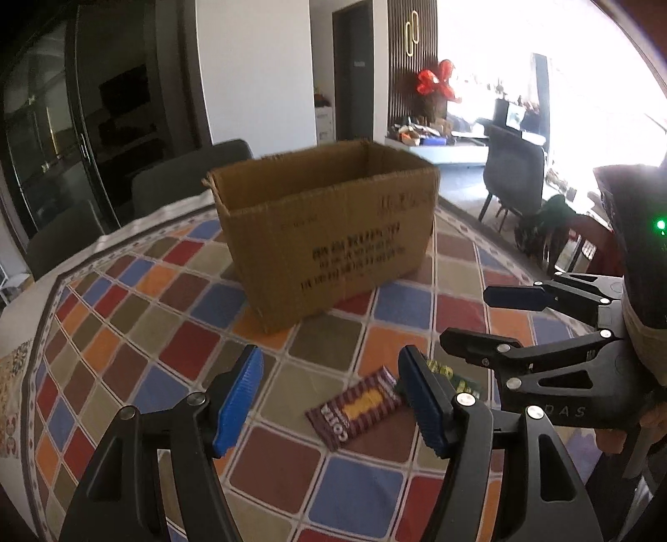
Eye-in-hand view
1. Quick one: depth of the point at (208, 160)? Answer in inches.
23.3 in
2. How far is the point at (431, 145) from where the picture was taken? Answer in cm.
209.9 cm
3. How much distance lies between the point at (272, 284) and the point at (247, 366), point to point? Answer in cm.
14.3 cm
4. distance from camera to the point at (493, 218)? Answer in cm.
181.5 cm
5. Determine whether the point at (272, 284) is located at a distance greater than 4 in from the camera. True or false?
true
